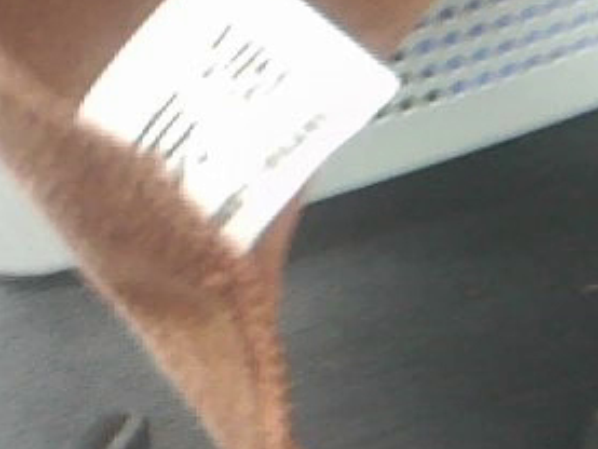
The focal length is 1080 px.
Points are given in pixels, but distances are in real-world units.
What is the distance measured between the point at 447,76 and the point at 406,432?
0.12 metres

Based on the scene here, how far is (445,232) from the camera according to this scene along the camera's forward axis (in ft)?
1.00

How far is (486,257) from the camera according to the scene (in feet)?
0.96

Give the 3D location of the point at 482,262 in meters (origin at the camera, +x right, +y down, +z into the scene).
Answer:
(0.050, 0.010, 0.292)

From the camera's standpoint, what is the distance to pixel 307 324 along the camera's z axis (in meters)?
0.29

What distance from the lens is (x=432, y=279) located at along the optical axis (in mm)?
292

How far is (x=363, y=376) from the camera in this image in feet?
0.89

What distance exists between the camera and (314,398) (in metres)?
0.27

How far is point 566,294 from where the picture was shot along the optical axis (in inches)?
10.83

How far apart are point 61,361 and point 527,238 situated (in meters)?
0.13

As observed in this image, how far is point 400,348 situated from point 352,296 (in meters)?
0.03

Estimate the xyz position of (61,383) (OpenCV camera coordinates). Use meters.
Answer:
(-0.064, 0.043, 0.299)

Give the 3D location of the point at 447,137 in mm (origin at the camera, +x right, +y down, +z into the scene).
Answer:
(46, -27, 333)

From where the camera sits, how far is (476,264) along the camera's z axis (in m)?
0.29

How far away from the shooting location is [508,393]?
257 mm
